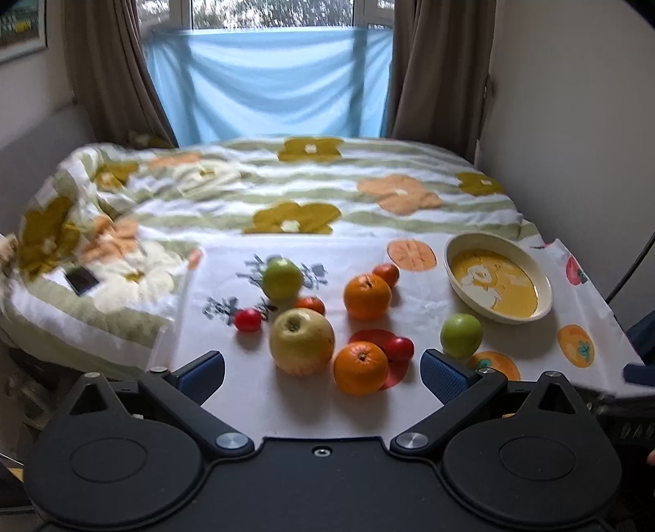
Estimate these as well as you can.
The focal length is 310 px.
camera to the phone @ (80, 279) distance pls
67 cm
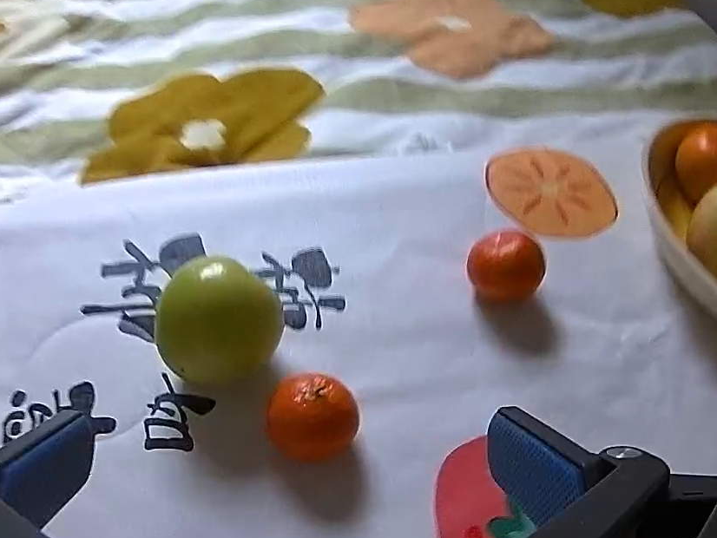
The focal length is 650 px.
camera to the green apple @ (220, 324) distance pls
26 cm
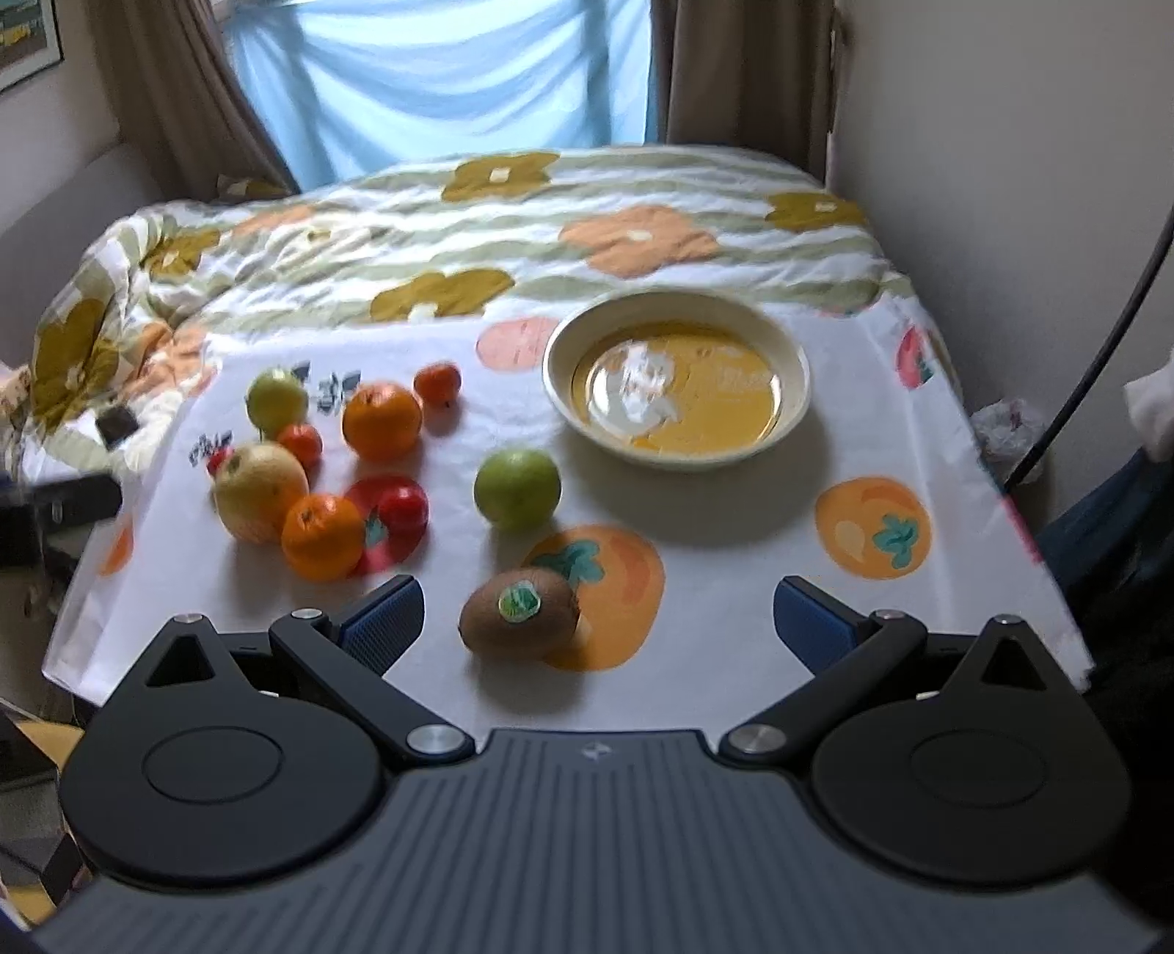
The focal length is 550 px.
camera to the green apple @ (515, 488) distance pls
32 cm
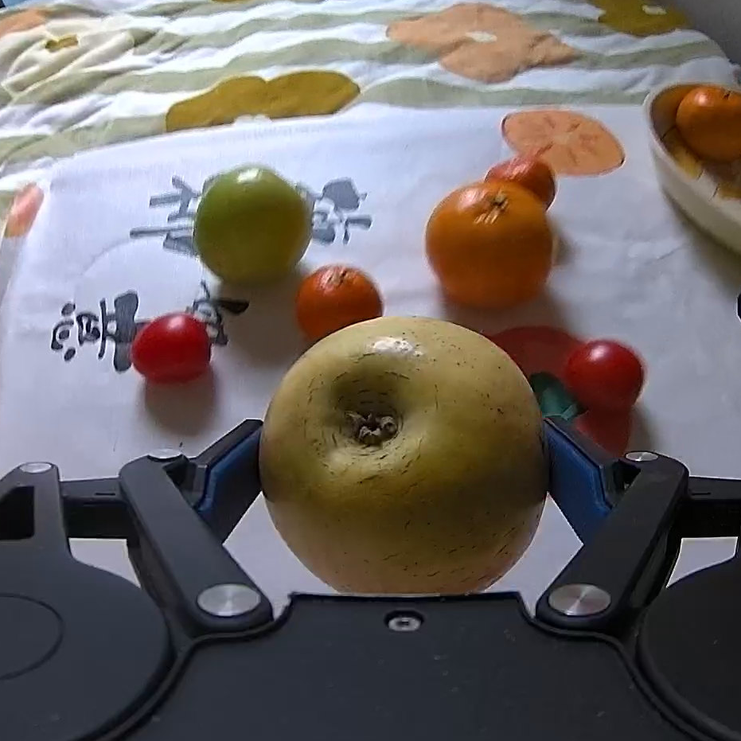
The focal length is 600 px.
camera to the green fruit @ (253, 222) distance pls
25 cm
